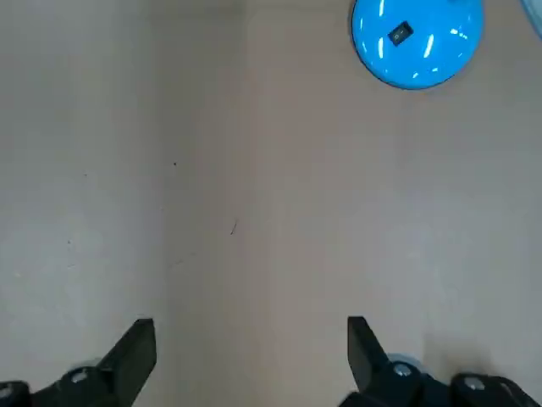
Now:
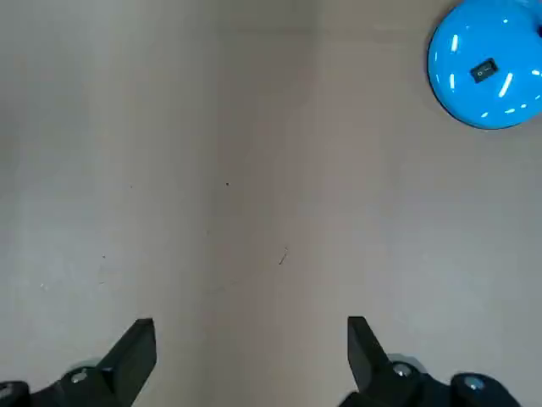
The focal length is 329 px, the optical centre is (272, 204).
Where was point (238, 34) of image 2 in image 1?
[171, 23]
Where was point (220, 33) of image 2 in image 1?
[154, 24]
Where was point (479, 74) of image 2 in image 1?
[396, 37]
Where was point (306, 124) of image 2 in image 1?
[245, 103]
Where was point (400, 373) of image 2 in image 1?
on the gripper
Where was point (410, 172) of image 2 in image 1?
[348, 139]
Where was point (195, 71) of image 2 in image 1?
[134, 63]
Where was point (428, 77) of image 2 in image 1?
[353, 44]
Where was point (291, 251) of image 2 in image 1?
[244, 224]
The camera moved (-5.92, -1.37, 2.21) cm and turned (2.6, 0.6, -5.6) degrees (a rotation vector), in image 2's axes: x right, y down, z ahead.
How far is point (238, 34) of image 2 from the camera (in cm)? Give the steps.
Match in image 1: (171, 23)
Lens distortion: small
With the camera's turn undone = (171, 23) rotated by (-2.6, -0.6, 5.6) degrees = (187, 33)
Shift in x = 187 - 238 = -51 px
Pixels from centre = 187 - 272 = -85 px
Depth = (focal length * move right - pixels from centre * move ahead) / shift = (329 * (-5.92) - (-85) * 2.21) / (-51) = (-1947.68 - (-187.85)) / (-51) = -1759.83 / (-51) = 34.5 cm
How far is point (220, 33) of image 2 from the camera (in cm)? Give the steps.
Match in image 1: (154, 24)
Lens distortion: small
With the camera's turn undone = (154, 24) rotated by (-2.6, -0.6, 5.6) degrees = (170, 32)
Shift in x = 170 - 220 = -50 px
Pixels from centre = 170 - 272 = -102 px
Depth = (focal length * move right - pixels from centre * move ahead) / shift = (329 * (-5.92) - (-102) * 2.21) / (-50) = (-1947.68 - (-225.42)) / (-50) = -1722.26 / (-50) = 34.4 cm
